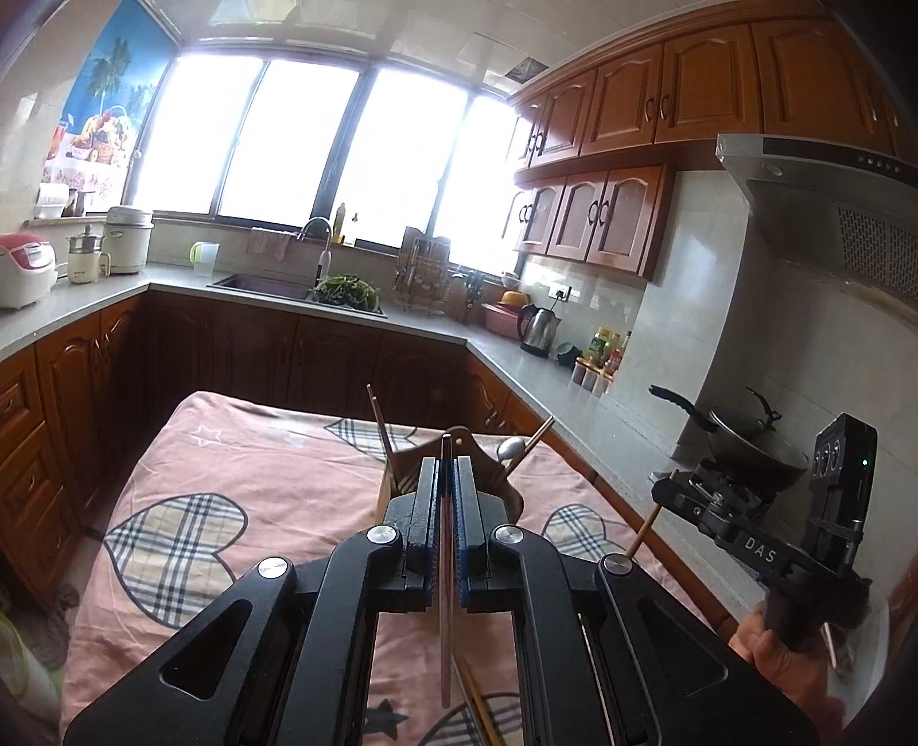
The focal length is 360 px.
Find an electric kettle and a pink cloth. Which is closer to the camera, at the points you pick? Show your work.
Electric kettle: at (537, 325), depth ≈ 163.4 cm
Pink cloth: at (304, 488), depth ≈ 46.5 cm
Depths: 46.5 < 163.4
Answer: pink cloth
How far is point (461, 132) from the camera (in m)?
1.838
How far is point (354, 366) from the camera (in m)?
1.445
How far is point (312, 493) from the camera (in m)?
0.459
